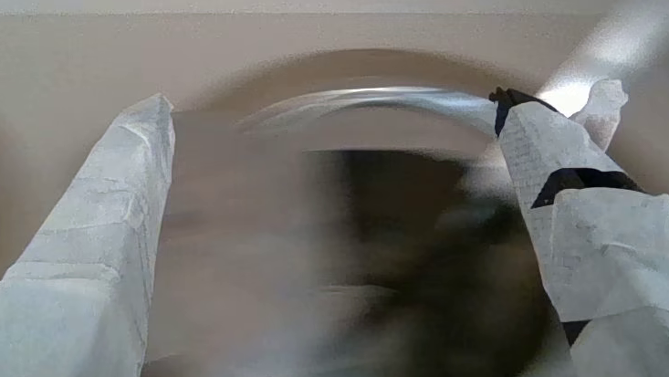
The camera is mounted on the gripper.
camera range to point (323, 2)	42.7 centimetres
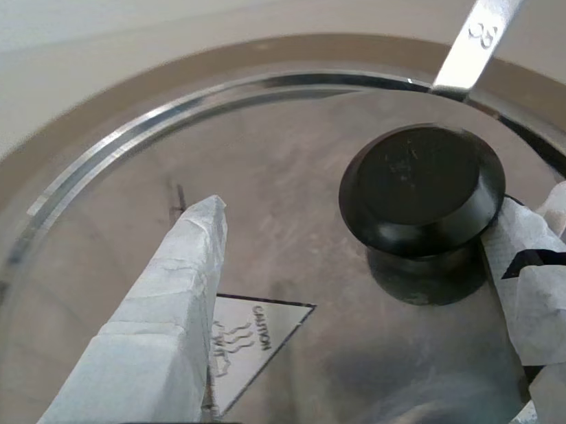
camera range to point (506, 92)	20.0 centimetres
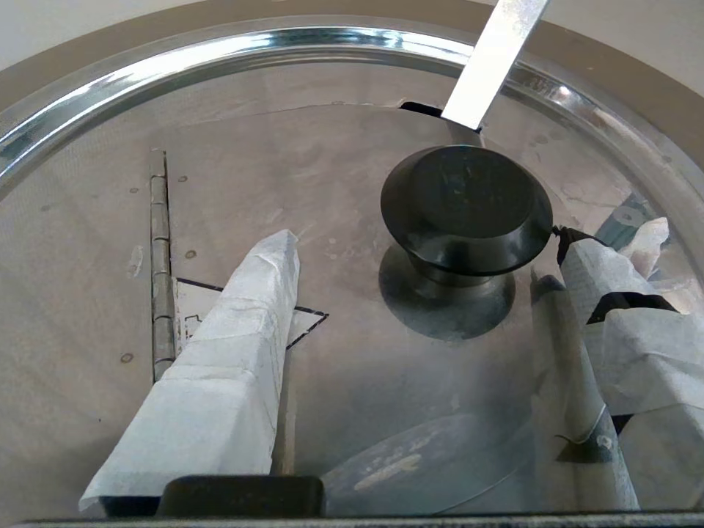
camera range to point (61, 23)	22.9 centimetres
